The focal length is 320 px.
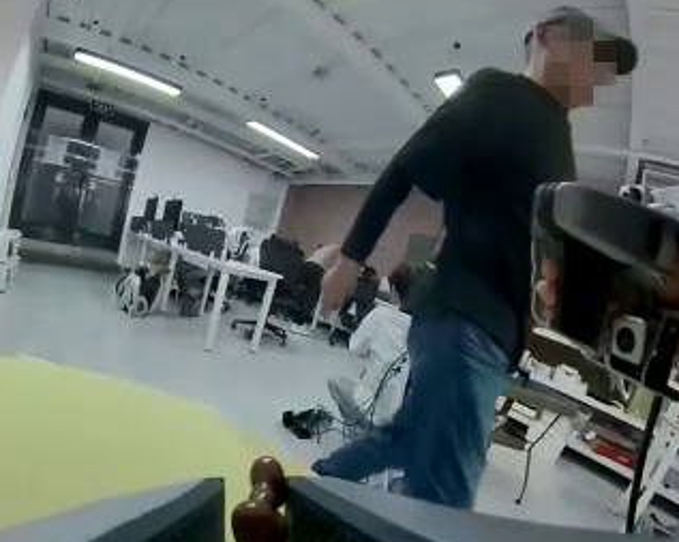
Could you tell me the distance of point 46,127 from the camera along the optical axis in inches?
147.09

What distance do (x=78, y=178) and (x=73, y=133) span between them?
775 millimetres

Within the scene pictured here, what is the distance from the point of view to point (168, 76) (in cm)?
362.8

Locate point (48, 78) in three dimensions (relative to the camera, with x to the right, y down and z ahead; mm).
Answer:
(-4112, -3207, 3383)

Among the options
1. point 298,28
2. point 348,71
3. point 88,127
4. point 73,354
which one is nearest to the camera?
point 73,354

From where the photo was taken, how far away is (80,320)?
2.220 metres

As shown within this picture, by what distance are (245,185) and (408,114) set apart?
334.8 cm

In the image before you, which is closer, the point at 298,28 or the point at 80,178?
the point at 298,28

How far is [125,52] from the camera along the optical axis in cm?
314.2

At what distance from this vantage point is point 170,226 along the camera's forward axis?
3.816 m

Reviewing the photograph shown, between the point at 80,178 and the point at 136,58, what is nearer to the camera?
the point at 136,58

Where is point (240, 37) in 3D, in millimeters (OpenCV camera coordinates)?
(-894, -2508, 3019)

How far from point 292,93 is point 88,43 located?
2666 millimetres

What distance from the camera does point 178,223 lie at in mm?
3831

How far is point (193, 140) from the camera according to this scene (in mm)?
5343

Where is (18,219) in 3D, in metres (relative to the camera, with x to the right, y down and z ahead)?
(-4.940, -1.063, 3.570)

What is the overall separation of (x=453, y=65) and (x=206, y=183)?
14.263 feet

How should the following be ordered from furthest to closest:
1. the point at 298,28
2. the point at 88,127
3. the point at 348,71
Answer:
the point at 88,127 > the point at 348,71 > the point at 298,28

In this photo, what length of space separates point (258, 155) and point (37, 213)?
3993mm

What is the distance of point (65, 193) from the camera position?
160.71 inches

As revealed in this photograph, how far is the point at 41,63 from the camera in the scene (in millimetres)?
2905

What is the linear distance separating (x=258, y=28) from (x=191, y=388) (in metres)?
3.376

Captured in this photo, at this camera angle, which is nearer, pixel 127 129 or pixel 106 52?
pixel 106 52
